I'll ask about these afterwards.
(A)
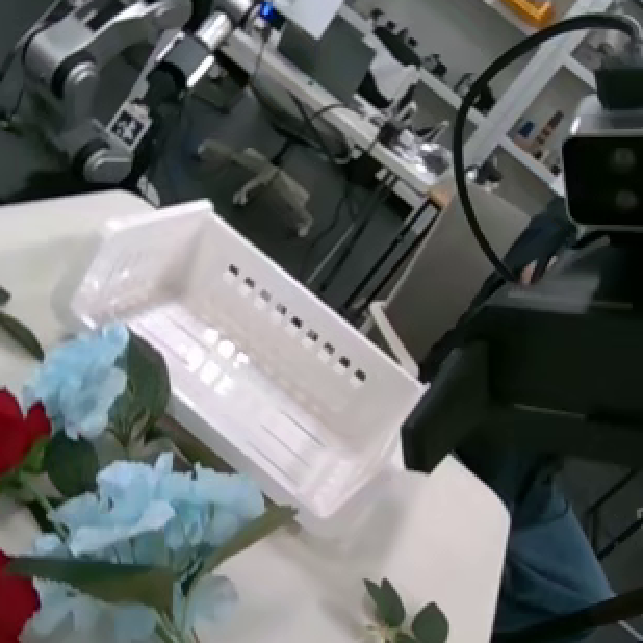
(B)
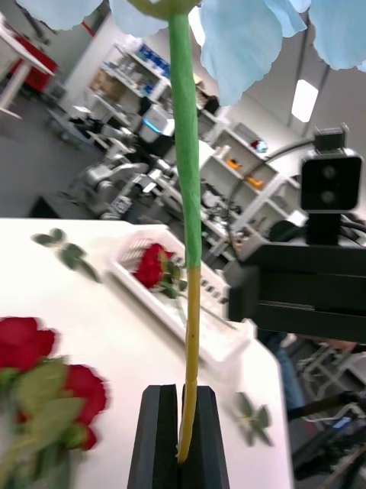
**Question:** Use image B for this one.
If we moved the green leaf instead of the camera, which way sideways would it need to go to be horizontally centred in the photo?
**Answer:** right

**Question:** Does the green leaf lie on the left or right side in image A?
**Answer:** right

